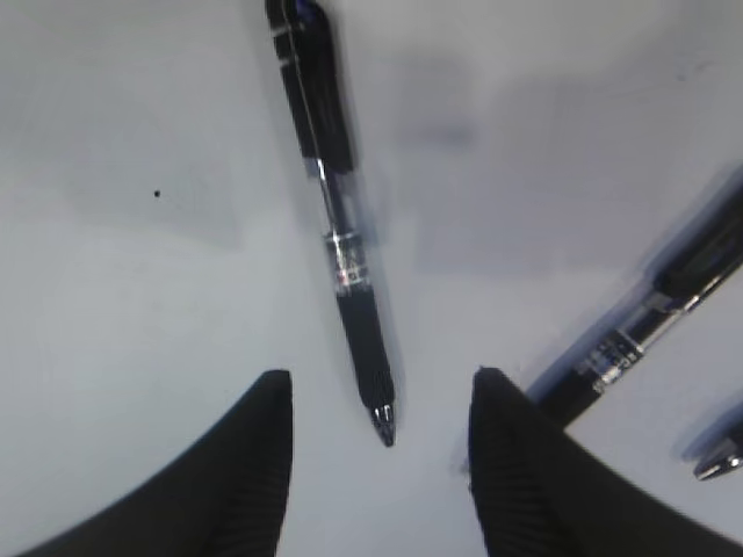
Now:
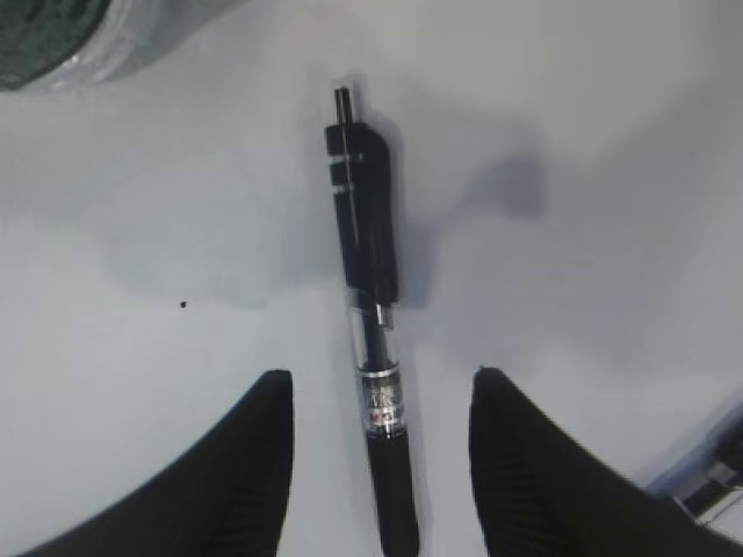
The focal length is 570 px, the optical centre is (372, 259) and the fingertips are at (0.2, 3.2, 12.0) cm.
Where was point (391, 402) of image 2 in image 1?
[355, 262]
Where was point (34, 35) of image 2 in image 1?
out of view
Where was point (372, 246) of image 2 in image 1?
[323, 117]
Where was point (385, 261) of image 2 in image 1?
[336, 130]
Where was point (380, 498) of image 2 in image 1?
[353, 351]
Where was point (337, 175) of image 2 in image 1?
[281, 48]
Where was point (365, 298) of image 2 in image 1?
[322, 167]
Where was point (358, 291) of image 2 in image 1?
[314, 161]
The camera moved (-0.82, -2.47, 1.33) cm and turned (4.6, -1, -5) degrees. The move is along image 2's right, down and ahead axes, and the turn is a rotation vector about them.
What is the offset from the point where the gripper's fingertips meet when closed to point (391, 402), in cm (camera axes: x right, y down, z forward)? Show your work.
Match in image 1: (355, 262)
Lens distortion: small
Corrected for the turn = (355, 262) rotated by (-4.6, 1, 5) degrees = (363, 307)
Disparity in y = 307 - 402 = -95 px
Pixels from centre = 307 - 259 = 48 px
Depth = (focal length × move down - pixels from centre × move ahead) / disparity = (570 × (-2.47) - 48 × 1.33) / (-95) = (-1407.9 - 63.84) / (-95) = -1471.74 / (-95) = 15.5 cm
Right of the camera = (x - centre x) × depth / focal length = (391 - 372) × 15.5 / 570 = 0.5 cm
Down from the camera = (y - centre y) × depth / focal length = (402 - 259) × 15.5 / 570 = 3.9 cm
Offset = (right, down, depth) - fingertips = (0.5, 3.9, 15.5) - (0.2, 3.2, 12.0) = (0.3, 0.7, 3.5) cm
Between the fingers? no
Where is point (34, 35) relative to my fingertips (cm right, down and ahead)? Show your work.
Match in image 1: out of view, so can't triangulate
Depth by eye ≈ 10.8 cm
Right of the camera = (x - centre x) × depth / focal length = (34 - 372) × 10.8 / 570 = -6.4 cm
Down from the camera = (y - centre y) × depth / focal length = (35 - 259) × 10.8 / 570 = -4.2 cm
Offset = (right, down, depth) - fingertips = (-6.4, -4.2, 10.8) - (0.2, 3.2, 12.0) = (-6.6, -7.4, -1.2) cm
Between the fingers? no
